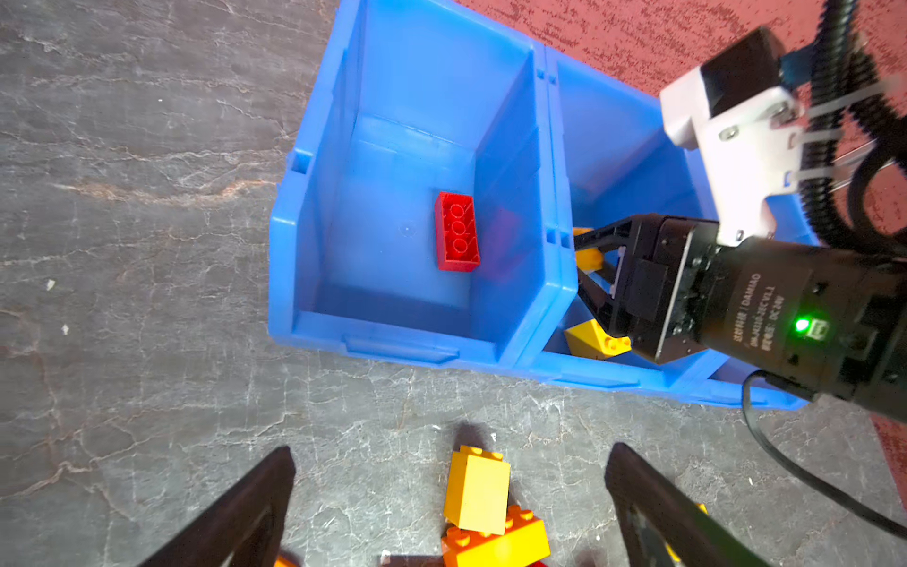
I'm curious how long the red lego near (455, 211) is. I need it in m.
That's around 0.069 m.
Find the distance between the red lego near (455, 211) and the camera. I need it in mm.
291 mm.
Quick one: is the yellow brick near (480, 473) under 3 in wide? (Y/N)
Y
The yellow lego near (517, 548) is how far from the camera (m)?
Estimated at 0.205 m.
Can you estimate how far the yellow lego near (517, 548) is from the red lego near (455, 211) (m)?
I get 0.239 m.
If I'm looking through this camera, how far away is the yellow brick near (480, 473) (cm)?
21.2 cm from the camera.
